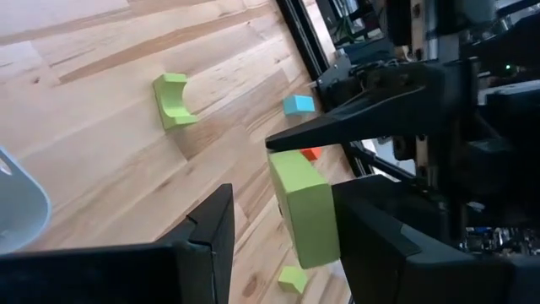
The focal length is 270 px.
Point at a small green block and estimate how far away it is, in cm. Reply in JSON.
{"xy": [293, 278], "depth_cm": 42.4}
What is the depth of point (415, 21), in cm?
12.6
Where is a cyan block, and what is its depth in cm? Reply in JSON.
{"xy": [299, 105], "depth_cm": 50.9}
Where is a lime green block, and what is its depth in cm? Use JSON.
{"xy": [302, 188], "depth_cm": 9.0}
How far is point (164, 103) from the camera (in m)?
0.326
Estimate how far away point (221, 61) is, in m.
0.420
